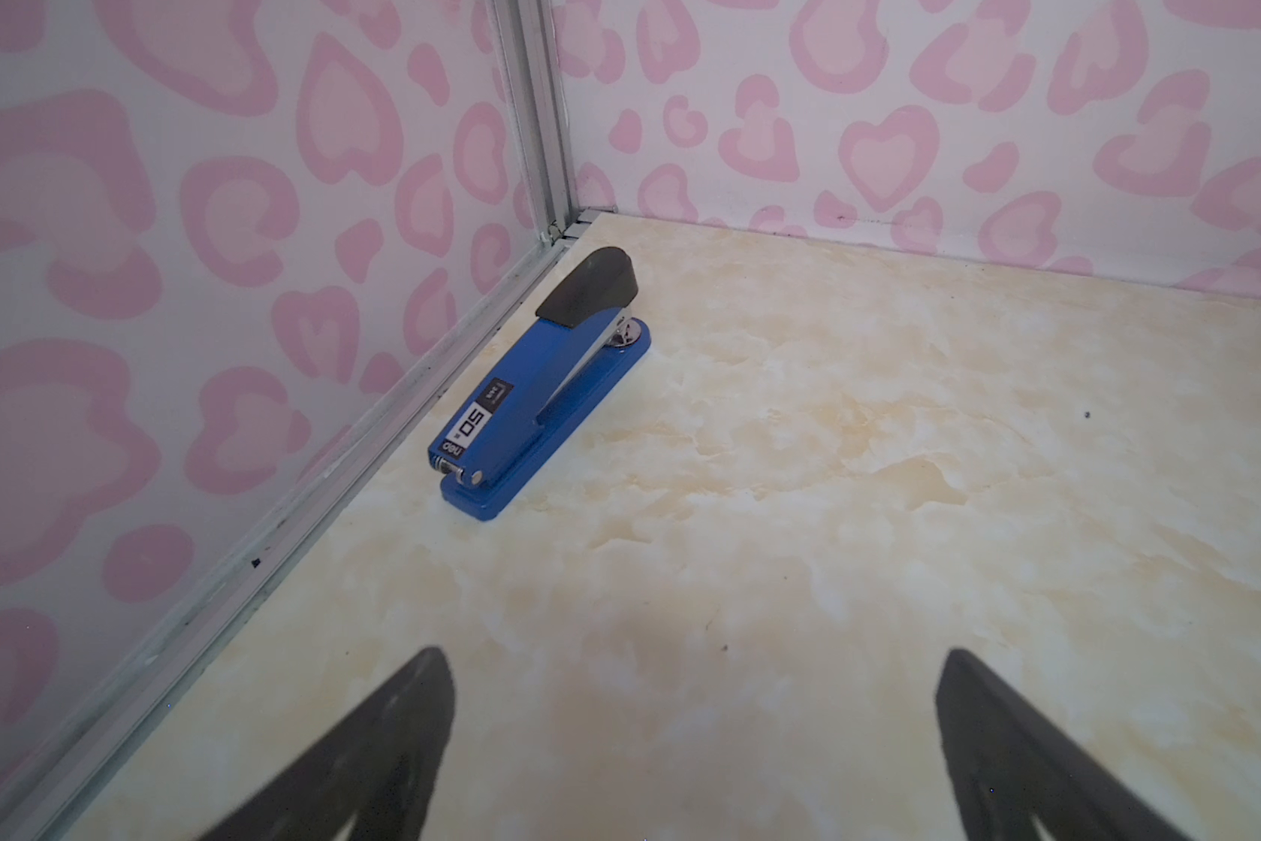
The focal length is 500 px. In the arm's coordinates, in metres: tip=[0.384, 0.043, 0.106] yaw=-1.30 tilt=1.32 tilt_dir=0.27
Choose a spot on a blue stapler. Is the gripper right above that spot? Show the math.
Blue stapler: pixel (534, 383)
Going straight down, the gripper lands at: (681, 817)
Error right in the image ≈ -0.071 m
Error up in the image ≈ 0.148 m
Image right, in the arm's axes = (cos(yaw), sin(yaw)) = (cos(-1.30), sin(-1.30)) = (0.267, -0.964)
Image up, in the arm's axes = (-sin(yaw), cos(yaw)) = (0.964, 0.267)
Move = error right * image right + error up * image up = -0.071 * (0.267, -0.964) + 0.148 * (0.964, 0.267) = (0.124, 0.108) m
Goal = tip + move = (0.384, 0.043) + (0.124, 0.108) = (0.508, 0.151) m
Distance to move = sqrt(0.124^2 + 0.108^2) = 0.164 m
Lined up (within 0.02 m)? 0.164 >= 0.02, so no
